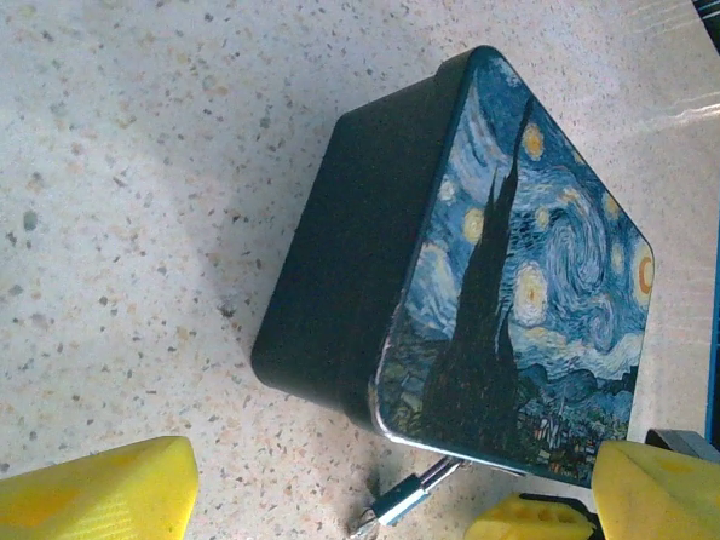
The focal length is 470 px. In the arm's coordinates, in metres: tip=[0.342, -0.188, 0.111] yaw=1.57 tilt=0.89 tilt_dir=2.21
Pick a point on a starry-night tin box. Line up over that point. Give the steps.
Starry-night tin box: pixel (458, 305)
Going straight down, the gripper lands at: (196, 389)
Gap right in the picture ~ 0.049 m
Gap up in the picture ~ 0.030 m
Picture right, in the arm's axes = (cos(yaw), sin(yaw)) = (cos(1.57), sin(1.57)) = (0.001, 1.000)
Picture up, in the arm's axes = (-sin(yaw), cos(yaw)) = (-1.000, 0.001)
Move = gap right * picture right + gap up * picture up = 0.049 * (0.001, 1.000) + 0.030 * (-1.000, 0.001) = (-0.030, 0.049) m
Goal = tip + move = (0.342, -0.188) + (-0.030, 0.049) = (0.312, -0.139) m
Length of the move = sqrt((-0.030)**2 + 0.049**2) = 0.057 m
Lined up before moving (within 0.02 m)? 0.057 >= 0.02, so no
